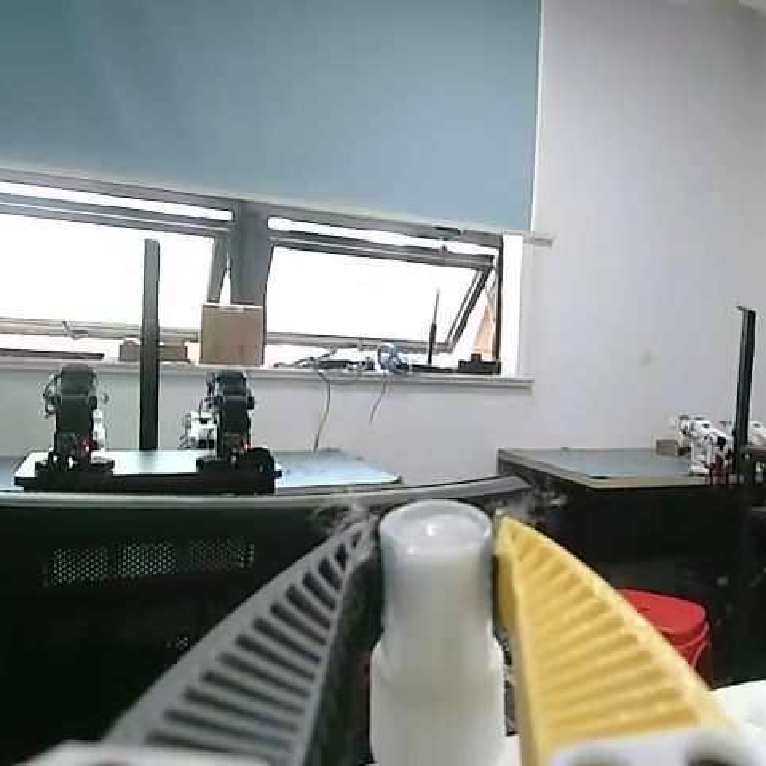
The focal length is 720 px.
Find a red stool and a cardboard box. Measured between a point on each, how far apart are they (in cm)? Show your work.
Red stool: pixel (679, 618), depth ≈ 201.9 cm
Cardboard box: pixel (232, 335), depth ≈ 208.2 cm
Gap in the image plane ≈ 148.4 cm
Depth gap = 208.2 − 201.9 = 6.3 cm
Straight-line distance = √(gap in the image plane² + depth gap²) = √(148.4² + 6.3²) = 148.5 cm
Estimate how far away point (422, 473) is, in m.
2.476
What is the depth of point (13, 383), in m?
1.927
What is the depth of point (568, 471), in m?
2.347
